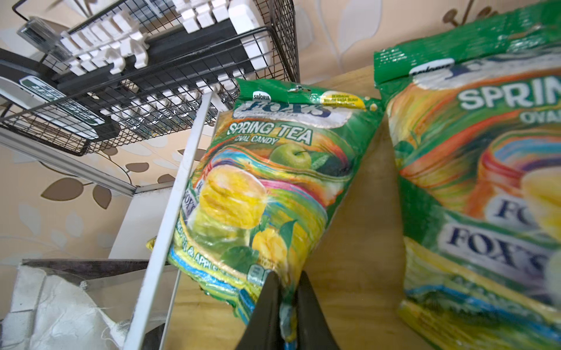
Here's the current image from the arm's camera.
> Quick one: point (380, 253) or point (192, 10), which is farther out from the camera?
point (192, 10)
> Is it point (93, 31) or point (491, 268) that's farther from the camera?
point (93, 31)
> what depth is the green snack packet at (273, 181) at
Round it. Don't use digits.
four inches
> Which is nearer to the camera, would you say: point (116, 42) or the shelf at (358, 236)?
the shelf at (358, 236)
